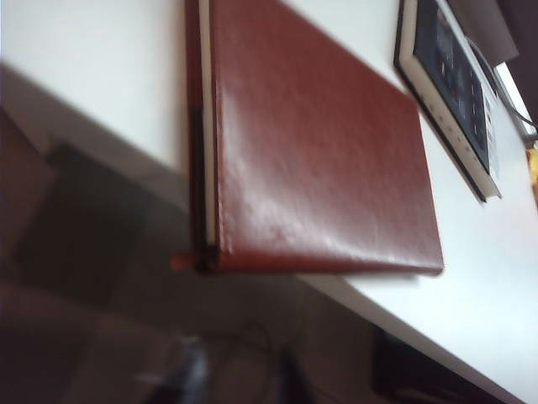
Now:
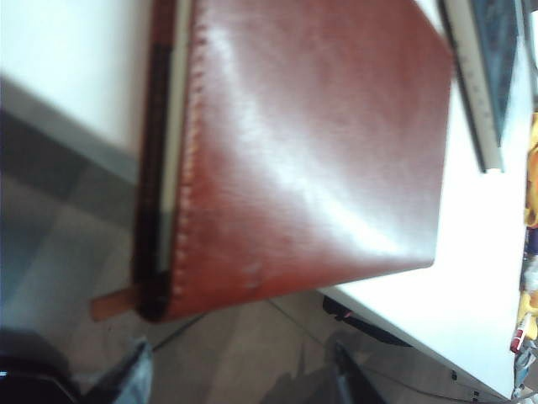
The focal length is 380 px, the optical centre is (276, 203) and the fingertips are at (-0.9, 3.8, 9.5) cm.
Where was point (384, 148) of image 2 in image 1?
[365, 167]
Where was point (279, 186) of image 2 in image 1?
[284, 191]
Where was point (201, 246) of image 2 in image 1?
[235, 222]
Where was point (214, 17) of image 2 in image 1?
[225, 85]
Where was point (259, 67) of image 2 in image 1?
[258, 114]
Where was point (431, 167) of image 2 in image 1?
[415, 185]
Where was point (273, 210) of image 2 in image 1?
[282, 207]
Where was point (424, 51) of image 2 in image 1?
[386, 101]
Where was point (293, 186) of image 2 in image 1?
[294, 192]
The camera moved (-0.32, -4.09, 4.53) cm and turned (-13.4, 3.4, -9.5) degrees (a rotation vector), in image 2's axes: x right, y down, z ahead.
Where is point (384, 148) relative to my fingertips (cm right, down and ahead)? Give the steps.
Match in image 1: (365, 167)
Lens distortion: small
With the camera's turn undone = (365, 167) rotated by (13.4, -3.4, 9.5) degrees = (357, 89)
Shift in y = 89 - 148 = -59 px
Pixels from centre = 89 - 203 = -114 px
Depth = (focal length * move down - pixels from centre * move ahead) / shift = (380 * (-4.09) - (-114) * 4.53) / (-59) = (-1554.2 - (-516.42)) / (-59) = -1037.78 / (-59) = 17.6 cm
Right of the camera = (x - centre x) * depth / focal length = (384 - 276) * 17.6 / 380 = 5.0 cm
Down from the camera = (y - centre y) * depth / focal length = (148 - 203) * 17.6 / 380 = -2.5 cm
From the fingertips = (right, down, depth) - fingertips = (5.0, -2.5, 17.6) - (-0.9, 3.8, 9.5) = (5.9, -6.3, 8.1) cm
Is that point where the fingertips would close? no
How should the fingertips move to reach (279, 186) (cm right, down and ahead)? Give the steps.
Match in image 1: (284, 191)
Lens distortion: small
With the camera's turn undone = (284, 191) rotated by (13.4, -3.4, 9.5) degrees = (271, 100)
Shift in y = 100 - 186 = -86 px
Pixels from centre = 100 - 203 = -103 px
Depth = (focal length * move down - pixels from centre * move ahead) / shift = (380 * (-4.09) - (-103) * 4.53) / (-86) = (-1554.2 - (-466.59)) / (-86) = -1087.61 / (-86) = 12.6 cm
Right of the camera = (x - centre x) * depth / focal length = (279 - 276) * 12.6 / 380 = 0.1 cm
Down from the camera = (y - centre y) * depth / focal length = (186 - 203) * 12.6 / 380 = -0.6 cm
From the fingertips = (right, down, depth) - fingertips = (0.1, -0.6, 12.6) - (-0.9, 3.8, 9.5) = (1.0, -4.4, 3.1) cm
Is that point where the fingertips would close? no
